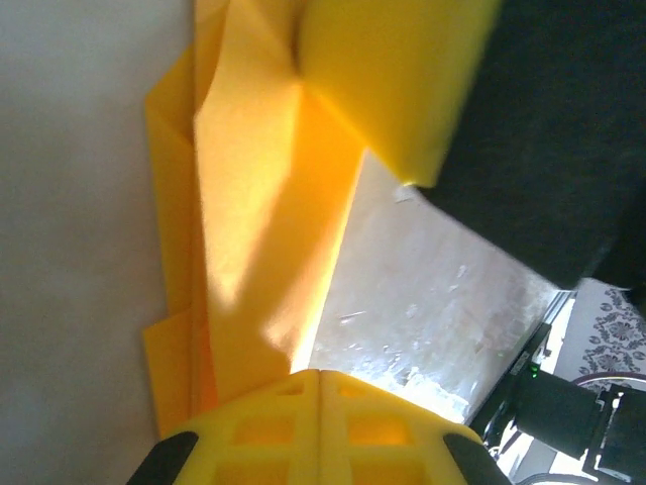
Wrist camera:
> Estimate how far from the lens pixel [297, 200] is. Round it.
around 9 centimeters
> Estimate how far from the lens pixel [153, 121] is. Round it.
around 6 centimeters
> Estimate how far from the lens pixel [223, 95] is. Round it.
around 7 centimeters
